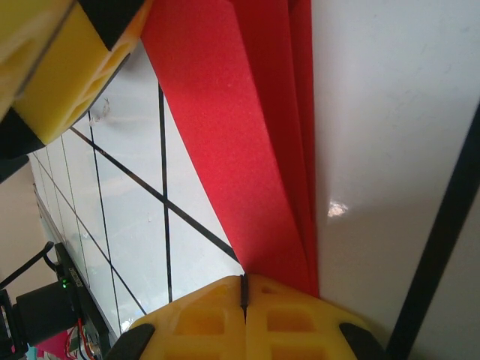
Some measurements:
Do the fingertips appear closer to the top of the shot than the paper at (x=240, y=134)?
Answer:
nope
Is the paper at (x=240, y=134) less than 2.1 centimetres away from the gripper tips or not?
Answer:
nope
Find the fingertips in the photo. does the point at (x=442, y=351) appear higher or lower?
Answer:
lower
